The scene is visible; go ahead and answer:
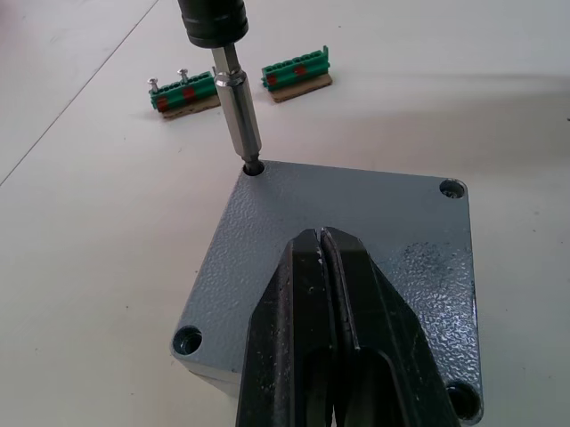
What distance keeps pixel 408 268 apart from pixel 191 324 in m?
0.064

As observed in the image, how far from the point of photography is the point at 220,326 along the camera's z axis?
0.316 feet

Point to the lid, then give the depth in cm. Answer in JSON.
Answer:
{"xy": [381, 218], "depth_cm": 11.3}

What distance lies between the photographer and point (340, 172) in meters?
0.126

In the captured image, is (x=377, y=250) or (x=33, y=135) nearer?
(x=377, y=250)

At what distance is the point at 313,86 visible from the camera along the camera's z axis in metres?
0.249

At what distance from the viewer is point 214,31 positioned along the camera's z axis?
8.7 centimetres

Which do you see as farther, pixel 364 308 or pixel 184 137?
pixel 184 137

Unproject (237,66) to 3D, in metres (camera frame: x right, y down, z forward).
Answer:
(-0.014, -0.042, 0.101)

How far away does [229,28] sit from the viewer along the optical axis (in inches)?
3.42

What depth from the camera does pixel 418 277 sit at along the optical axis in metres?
0.099

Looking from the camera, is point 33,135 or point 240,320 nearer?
point 240,320

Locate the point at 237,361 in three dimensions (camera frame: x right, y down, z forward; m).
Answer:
(-0.012, 0.038, 0.089)

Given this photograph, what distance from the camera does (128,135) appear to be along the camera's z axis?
24.4 cm

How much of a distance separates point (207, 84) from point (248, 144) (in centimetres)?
14.8

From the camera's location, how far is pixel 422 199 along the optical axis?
115 mm

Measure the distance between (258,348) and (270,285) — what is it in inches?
0.80
